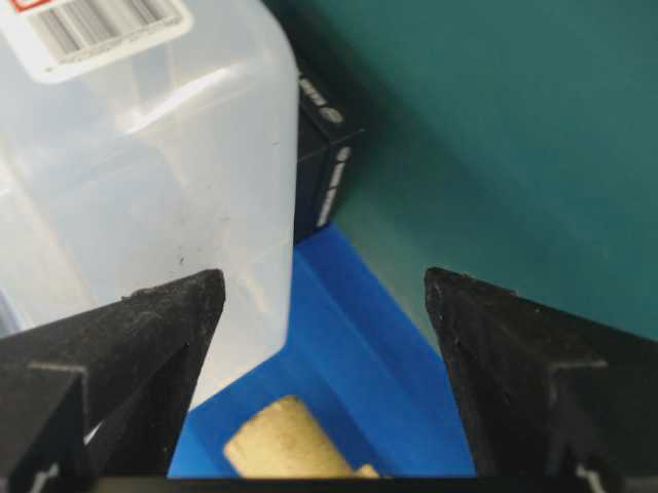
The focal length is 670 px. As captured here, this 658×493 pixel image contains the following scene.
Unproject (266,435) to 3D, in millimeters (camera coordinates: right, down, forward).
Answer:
(-24, 76, 280)

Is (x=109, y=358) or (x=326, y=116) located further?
(x=326, y=116)

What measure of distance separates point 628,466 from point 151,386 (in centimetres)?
8.5

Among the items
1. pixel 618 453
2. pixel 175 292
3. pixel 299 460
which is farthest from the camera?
pixel 299 460

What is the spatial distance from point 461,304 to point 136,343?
0.202 ft

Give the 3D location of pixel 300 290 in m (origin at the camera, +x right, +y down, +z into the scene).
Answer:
(-0.014, 0.019, 0.377)

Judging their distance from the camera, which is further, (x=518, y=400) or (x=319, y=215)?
(x=319, y=215)

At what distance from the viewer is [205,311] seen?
0.489ft

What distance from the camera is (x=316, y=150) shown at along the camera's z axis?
0.30 meters

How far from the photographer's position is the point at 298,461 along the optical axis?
10.86 inches

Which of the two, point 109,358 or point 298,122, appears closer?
point 109,358

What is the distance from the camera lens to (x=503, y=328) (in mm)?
107

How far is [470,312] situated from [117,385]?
0.06 m

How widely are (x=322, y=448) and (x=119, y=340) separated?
0.20 meters

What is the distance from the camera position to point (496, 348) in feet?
0.36

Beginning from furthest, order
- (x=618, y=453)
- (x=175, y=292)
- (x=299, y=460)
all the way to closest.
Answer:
(x=299, y=460) → (x=175, y=292) → (x=618, y=453)

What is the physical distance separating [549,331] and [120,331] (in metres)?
0.07

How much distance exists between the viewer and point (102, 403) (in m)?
0.10

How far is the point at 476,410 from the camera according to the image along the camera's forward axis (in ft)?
0.41

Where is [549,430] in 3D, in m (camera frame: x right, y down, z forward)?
(0.031, 0.024, 0.091)

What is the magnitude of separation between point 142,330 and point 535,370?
62 millimetres

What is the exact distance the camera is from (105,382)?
9.8cm

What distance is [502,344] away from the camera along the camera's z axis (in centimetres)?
10.8
